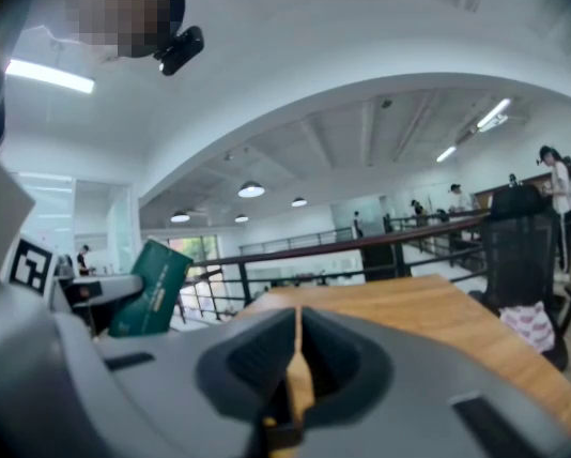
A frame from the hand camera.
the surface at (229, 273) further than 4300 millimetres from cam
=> Yes.
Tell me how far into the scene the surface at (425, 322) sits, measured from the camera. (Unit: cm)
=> 36.0
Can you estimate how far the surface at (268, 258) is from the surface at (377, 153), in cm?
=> 560.3
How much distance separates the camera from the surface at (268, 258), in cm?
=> 131.6
